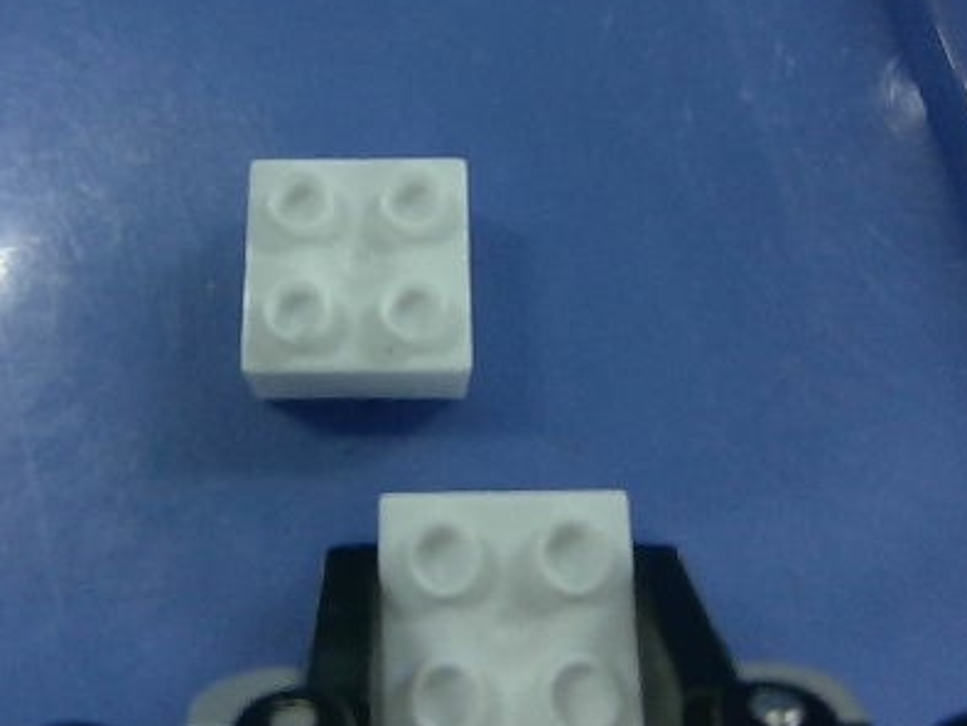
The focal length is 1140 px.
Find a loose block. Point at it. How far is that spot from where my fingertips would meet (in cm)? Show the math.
Where the fingertips would meet: pixel (501, 616), depth ≈ 16.0 cm
Loose block: pixel (359, 275), depth ≈ 16.2 cm
Ahead = object depth - fingertip depth = 16.2 - 16.0 = 0.2 cm
Right of the fingertips ≈ -2.0 cm
Down from the fingertips ≈ -4.8 cm
Total distance = sqrt(ahead^2 + right^2 + down^2) = sqrt(0.2^2 + (-2.0)^2 + (-4.8)^2) = 5.2 cm
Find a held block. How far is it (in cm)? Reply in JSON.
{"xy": [509, 661], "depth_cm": 13.9}
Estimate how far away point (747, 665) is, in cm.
16.1
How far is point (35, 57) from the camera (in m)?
0.196
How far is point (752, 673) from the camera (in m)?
0.155
